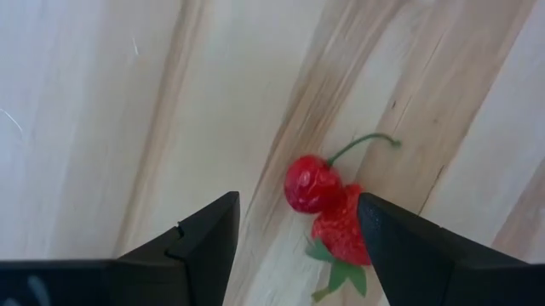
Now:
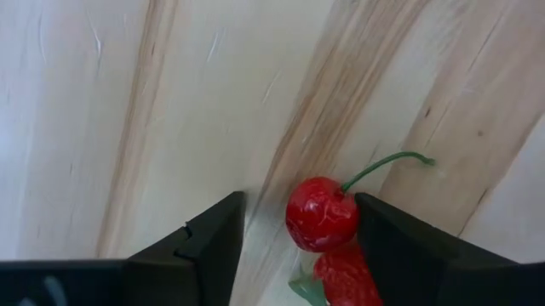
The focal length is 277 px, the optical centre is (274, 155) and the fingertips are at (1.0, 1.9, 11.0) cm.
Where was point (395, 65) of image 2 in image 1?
[368, 67]
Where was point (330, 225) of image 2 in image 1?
[319, 188]
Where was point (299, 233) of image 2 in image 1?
[295, 199]
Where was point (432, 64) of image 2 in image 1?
[396, 66]
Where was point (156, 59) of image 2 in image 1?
[180, 65]
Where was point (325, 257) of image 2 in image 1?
[319, 217]
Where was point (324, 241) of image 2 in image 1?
[314, 201]
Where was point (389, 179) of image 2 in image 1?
[366, 157]
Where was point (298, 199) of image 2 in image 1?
[294, 170]
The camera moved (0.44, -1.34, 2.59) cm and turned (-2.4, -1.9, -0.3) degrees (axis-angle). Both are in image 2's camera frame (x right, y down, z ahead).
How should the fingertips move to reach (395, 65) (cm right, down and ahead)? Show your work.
Same point in image 1: (368, 67)
Lens distortion: small
Corrected for the turn = (368, 67) rotated by (2.4, 1.9, 0.3) degrees = (380, 53)
Shift in x = 380 − 395 = -15 px
Pixels from centre = 380 − 274 = 106 px
Depth = (focal length × move right − pixels from centre × move ahead) / shift = (277 × 0.44 − 106 × 2.59) / (-15) = (121.88 − 274.54) / (-15) = -152.66 / (-15) = 10.2 cm
Right of the camera = (x − centre x) × depth / focal length = (395 − 274) × 10.2 / 277 = 4.5 cm
Down from the camera = (y − centre y) × depth / focal length = (65 − 155) × 10.2 / 277 = -3.3 cm
From the fingertips = (right, down, depth) − fingertips = (4.5, -3.3, 10.2) − (1.0, 1.9, 11.0) = (3.5, -5.2, -0.8) cm
Between the fingers? no
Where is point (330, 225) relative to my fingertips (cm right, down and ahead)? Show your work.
Same point in image 1: (319, 188)
Lens distortion: small
Corrected for the turn = (319, 188) rotated by (2.4, 1.9, 0.3) degrees = (328, 177)
Shift in y = 177 − 225 = -48 px
Pixels from centre = 177 − 155 = 22 px
Depth = (focal length × move down − pixels from centre × move ahead) / shift = (277 × (-1.34) − 22 × 2.59) / (-48) = (-371.18 − 56.98) / (-48) = -428.16 / (-48) = 8.9 cm
Right of the camera = (x − centre x) × depth / focal length = (330 − 274) × 8.9 / 277 = 1.8 cm
Down from the camera = (y − centre y) × depth / focal length = (225 − 155) × 8.9 / 277 = 2.2 cm
From the fingertips = (right, down, depth) − fingertips = (1.8, 2.2, 8.9) − (1.0, 1.9, 11.0) = (0.8, 0.3, -2.1) cm
Between the fingers? yes
